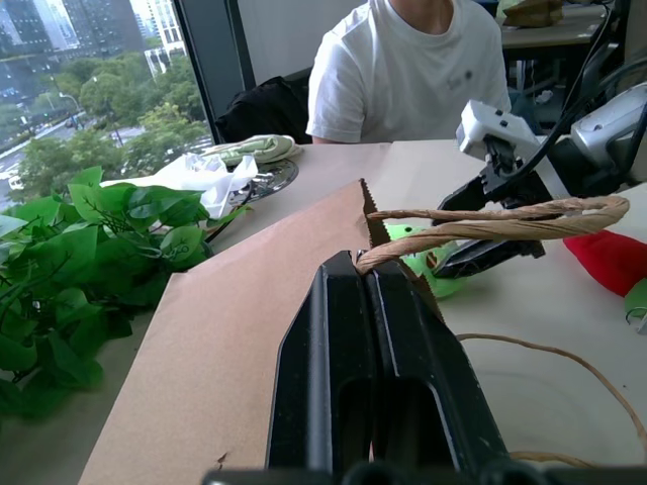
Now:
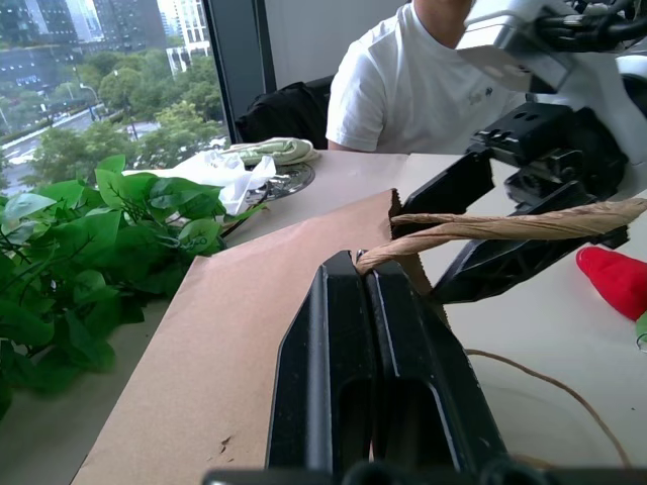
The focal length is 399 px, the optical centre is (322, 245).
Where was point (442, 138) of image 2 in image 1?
[426, 123]
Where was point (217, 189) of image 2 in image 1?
[198, 194]
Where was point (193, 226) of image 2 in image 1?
[174, 235]
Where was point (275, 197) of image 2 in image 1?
[259, 196]
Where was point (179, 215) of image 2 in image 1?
[161, 223]
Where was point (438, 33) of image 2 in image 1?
[412, 18]
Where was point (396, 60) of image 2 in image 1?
[371, 48]
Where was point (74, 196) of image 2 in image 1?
[51, 213]
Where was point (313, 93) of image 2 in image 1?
[293, 87]
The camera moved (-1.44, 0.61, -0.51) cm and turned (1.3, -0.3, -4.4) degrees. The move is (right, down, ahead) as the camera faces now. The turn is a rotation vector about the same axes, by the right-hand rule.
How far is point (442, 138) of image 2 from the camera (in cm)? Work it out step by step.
In image 1: (426, 123)
Lens distortion: small
With the camera's turn undone = (426, 123) rotated by (-1.3, 0.3, 4.4) degrees = (436, 141)
Parallax in x = 436 - 442 = -6 px, too small to triangulate
Estimated depth ≈ 87.3 cm
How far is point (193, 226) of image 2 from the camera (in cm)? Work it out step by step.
In image 1: (174, 235)
Lens distortion: small
With the camera's turn undone = (174, 235) rotated by (-1.3, 0.3, 4.4) degrees = (177, 233)
Parallax in x = 177 - 193 = -16 px
Pixels from centre = 177 - 322 = -145 px
Depth = (focal length × move right - pixels from centre × move ahead) / parallax = (399 × (-1.44) - (-145) × (-0.51)) / (-16) = (-574.56 - 73.95) / (-16) = -648.51 / (-16) = 40.5 cm
